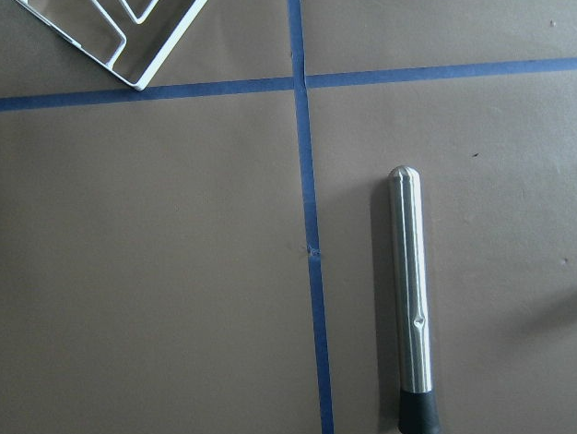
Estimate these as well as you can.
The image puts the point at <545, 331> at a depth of thirty-five centimetres.
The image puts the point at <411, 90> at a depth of thirty-four centimetres.
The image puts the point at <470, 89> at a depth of thirty-four centimetres.
